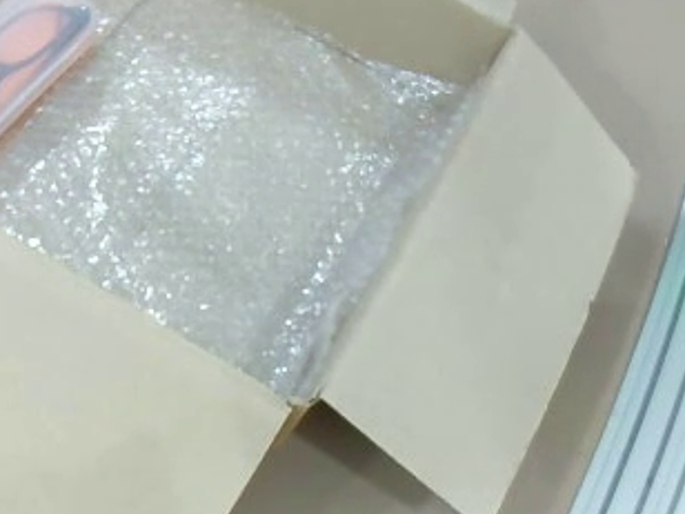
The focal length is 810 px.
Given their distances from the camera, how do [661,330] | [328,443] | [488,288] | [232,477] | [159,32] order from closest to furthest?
[232,477], [488,288], [328,443], [159,32], [661,330]

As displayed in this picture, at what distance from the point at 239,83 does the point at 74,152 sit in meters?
0.113

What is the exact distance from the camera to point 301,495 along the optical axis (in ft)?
1.365

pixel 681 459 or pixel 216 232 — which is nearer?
pixel 216 232

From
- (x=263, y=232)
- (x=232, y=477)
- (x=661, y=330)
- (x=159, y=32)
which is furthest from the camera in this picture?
(x=661, y=330)

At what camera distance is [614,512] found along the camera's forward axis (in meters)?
0.614

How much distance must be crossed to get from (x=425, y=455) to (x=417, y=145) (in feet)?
0.673

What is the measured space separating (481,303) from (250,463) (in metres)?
0.137

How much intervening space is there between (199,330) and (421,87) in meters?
0.213

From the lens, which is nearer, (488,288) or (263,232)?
(488,288)

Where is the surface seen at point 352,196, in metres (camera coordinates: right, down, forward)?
(0.006, -0.036, 0.482)

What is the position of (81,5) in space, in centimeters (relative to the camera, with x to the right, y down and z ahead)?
(-16.1, -16.3, 47.8)

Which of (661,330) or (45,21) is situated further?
(661,330)

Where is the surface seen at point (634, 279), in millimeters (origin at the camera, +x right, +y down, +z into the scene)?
(197, 11, 521)

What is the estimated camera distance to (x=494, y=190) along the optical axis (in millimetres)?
403

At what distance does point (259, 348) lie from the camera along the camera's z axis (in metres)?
0.435

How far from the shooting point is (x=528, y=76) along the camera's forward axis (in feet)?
1.415

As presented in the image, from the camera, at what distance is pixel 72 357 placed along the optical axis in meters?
0.336

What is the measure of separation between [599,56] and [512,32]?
0.181 metres

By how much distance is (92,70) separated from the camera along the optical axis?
1.580ft

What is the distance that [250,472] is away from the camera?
33.4 cm

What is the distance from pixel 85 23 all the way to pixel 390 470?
32.5 centimetres

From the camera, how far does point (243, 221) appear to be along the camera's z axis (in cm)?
46.3
